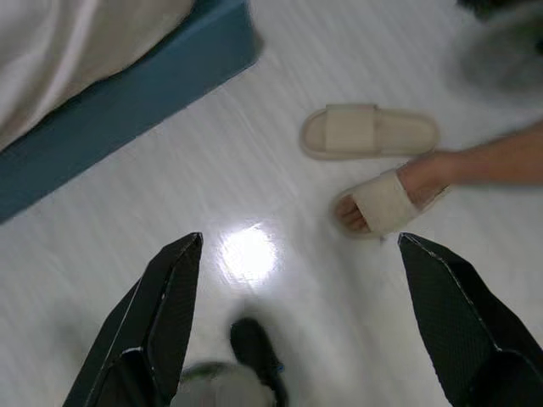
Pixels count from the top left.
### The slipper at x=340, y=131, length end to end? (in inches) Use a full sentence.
The longest side of the slipper at x=340, y=131 is approximately 9.8 in.

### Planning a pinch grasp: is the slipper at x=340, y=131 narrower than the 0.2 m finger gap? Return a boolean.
true

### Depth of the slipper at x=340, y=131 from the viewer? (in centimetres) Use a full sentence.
The camera sees the slipper at x=340, y=131 at a depth of 62.3 cm.

